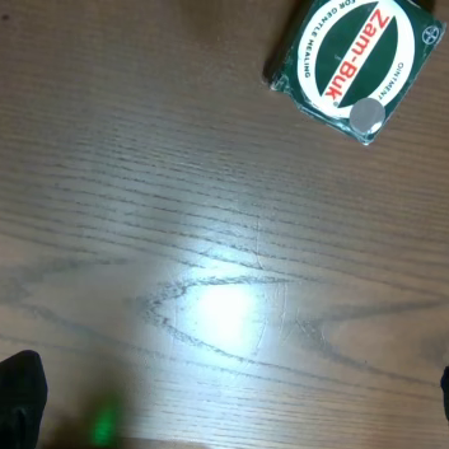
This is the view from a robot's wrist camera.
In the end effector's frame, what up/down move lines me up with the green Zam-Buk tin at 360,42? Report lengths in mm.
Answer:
Go 66 millimeters up.
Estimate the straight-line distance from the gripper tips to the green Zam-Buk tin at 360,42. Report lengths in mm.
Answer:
Close to 160 millimeters.
